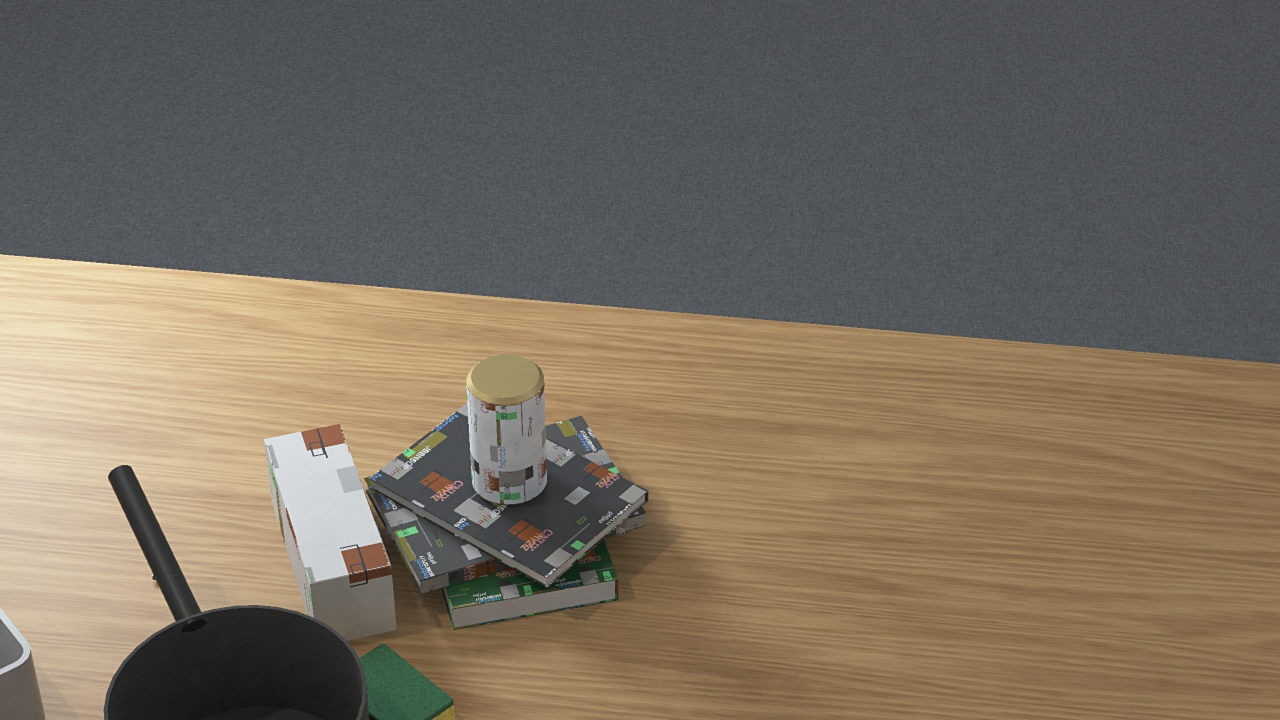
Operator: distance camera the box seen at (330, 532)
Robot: Approximately 2.10 m
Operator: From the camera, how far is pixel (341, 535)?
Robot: Approximately 2.10 m
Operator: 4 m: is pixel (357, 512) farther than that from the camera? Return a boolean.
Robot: False
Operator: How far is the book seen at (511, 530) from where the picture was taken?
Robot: Approximately 2.14 m
